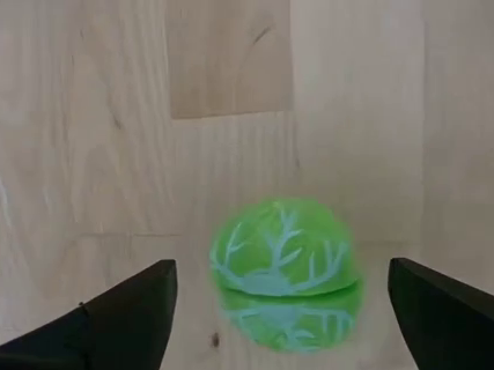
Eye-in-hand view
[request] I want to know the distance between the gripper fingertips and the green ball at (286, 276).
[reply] The straight-line distance between the gripper tips and the green ball at (286, 276) is 0.1 inches.
